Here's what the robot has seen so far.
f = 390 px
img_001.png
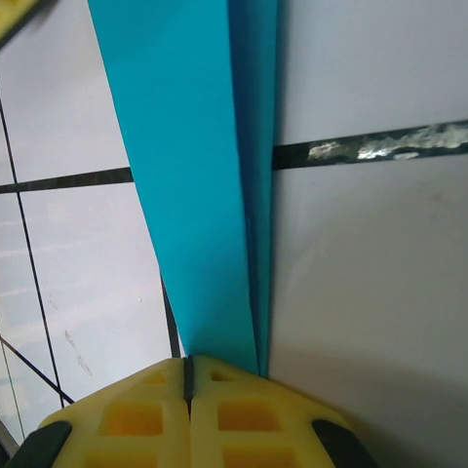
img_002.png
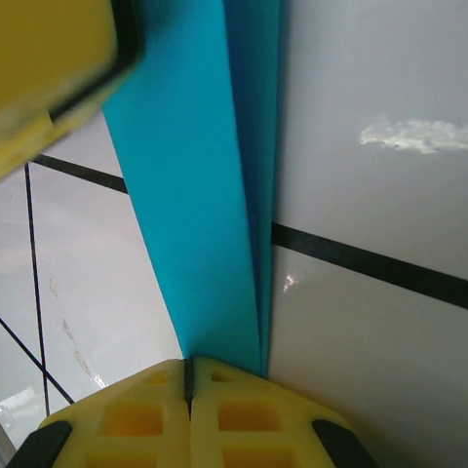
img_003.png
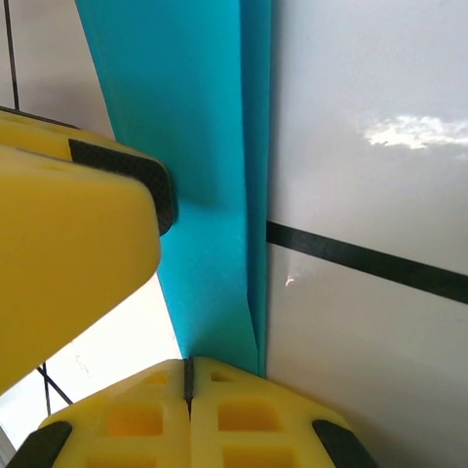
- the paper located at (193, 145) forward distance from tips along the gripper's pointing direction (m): 0.008
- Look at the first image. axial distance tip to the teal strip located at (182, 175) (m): 0.005
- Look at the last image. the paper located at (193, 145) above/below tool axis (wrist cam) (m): up: 0.055
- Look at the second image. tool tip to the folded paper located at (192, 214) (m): 0.043
